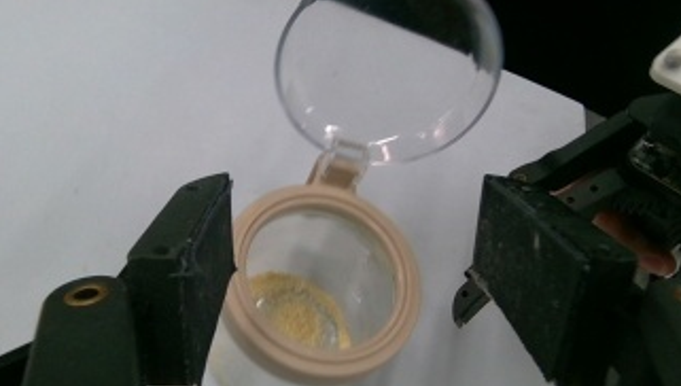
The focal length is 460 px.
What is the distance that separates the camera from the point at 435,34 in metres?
0.17

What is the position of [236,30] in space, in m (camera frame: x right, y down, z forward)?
(-0.086, -0.134, 0.377)

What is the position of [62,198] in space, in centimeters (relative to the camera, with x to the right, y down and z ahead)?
(-16.1, 0.3, 25.5)

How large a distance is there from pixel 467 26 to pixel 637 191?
0.10 meters

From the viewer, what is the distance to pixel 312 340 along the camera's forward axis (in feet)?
0.83

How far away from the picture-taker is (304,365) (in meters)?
0.15

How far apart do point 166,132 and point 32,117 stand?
8.2cm

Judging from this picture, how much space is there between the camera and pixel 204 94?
329 mm

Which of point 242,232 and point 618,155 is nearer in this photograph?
point 242,232

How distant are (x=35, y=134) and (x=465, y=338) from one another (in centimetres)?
29.2

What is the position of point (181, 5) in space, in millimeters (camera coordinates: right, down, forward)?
(-132, -156, 375)

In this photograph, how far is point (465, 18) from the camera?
0.16m

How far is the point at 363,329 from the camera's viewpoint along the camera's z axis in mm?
266

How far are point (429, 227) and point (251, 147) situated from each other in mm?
134

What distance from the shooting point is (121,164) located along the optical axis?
10.97 inches

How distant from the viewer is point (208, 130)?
0.31 meters

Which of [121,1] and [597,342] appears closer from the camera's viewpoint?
[597,342]

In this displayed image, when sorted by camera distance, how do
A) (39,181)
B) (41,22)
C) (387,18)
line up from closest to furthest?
(387,18), (39,181), (41,22)

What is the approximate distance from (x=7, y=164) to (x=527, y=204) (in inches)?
11.21

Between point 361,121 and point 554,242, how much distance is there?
0.383ft

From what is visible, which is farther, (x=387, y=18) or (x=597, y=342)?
(x=387, y=18)

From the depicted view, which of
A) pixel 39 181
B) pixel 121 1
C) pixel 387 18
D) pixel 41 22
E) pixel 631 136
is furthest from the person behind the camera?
pixel 121 1

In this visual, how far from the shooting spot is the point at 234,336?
0.16m
